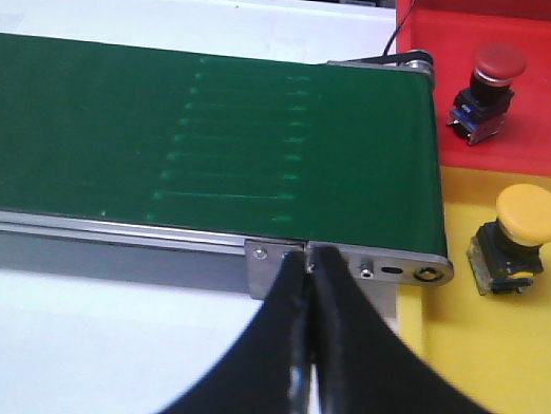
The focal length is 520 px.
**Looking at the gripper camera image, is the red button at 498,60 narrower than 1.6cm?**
no

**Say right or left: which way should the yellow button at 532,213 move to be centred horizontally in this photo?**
left

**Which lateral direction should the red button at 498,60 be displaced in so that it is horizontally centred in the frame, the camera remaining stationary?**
left

